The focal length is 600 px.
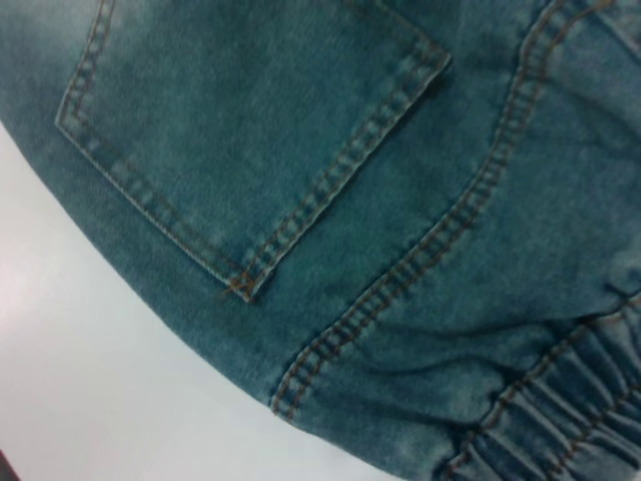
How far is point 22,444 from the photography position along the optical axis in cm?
26.5

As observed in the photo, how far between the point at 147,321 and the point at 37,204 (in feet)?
0.251

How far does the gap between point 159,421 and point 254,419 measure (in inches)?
1.61

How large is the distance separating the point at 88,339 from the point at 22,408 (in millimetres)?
44

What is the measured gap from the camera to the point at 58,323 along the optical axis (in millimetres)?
266

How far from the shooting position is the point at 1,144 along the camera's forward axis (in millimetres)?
282

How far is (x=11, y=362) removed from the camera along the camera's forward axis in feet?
0.882

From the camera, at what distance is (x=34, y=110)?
0.908 feet

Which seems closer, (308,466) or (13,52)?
(308,466)

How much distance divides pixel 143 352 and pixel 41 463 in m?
0.067

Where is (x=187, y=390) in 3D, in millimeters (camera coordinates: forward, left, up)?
(248, 57, -60)

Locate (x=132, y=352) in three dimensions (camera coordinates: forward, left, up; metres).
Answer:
(0.255, 0.081, -0.046)

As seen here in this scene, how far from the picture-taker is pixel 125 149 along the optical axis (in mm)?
262

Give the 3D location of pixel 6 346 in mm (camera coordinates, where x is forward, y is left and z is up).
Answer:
(270, 141, -46)

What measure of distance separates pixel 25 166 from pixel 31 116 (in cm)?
2.3

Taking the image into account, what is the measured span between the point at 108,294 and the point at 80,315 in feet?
0.052

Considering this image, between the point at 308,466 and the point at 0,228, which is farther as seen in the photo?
the point at 0,228

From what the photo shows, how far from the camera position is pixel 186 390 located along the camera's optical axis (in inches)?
9.76

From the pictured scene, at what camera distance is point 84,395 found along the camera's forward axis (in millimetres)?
259

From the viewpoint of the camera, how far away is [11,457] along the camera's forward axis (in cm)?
26.6
